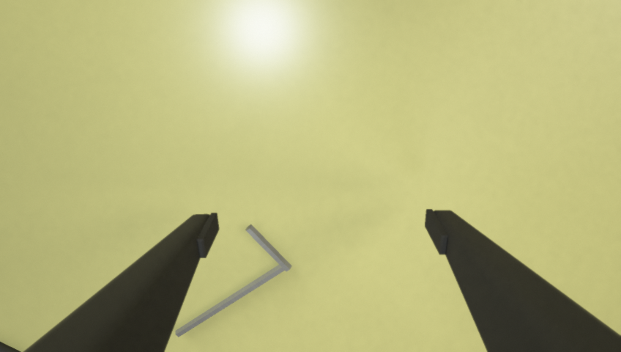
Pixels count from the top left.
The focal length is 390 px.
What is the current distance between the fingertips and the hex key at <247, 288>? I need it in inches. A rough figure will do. 2 in
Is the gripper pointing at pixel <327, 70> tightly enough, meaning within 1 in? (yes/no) no
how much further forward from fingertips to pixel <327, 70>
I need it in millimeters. 18 mm
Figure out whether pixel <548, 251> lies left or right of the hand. right
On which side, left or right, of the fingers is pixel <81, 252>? left
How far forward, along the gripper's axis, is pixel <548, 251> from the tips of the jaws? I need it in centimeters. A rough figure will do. 2 cm
